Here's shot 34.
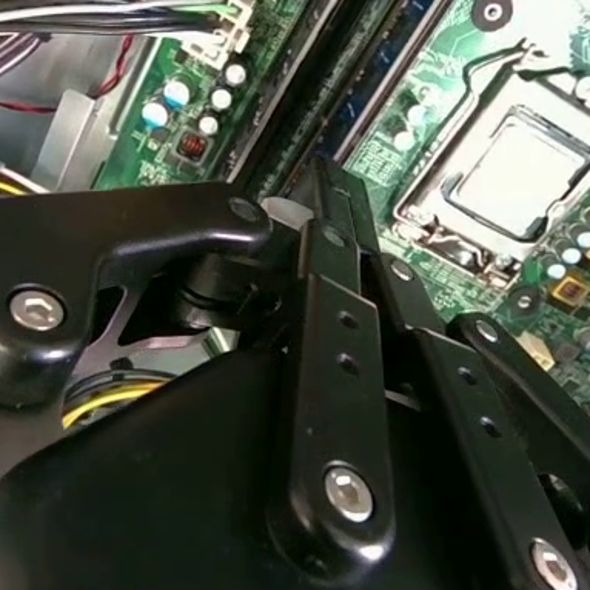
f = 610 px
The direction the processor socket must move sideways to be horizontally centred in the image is left.
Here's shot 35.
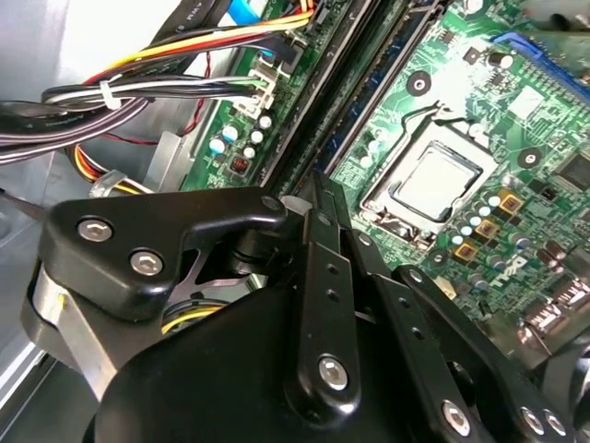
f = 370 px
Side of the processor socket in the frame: right.
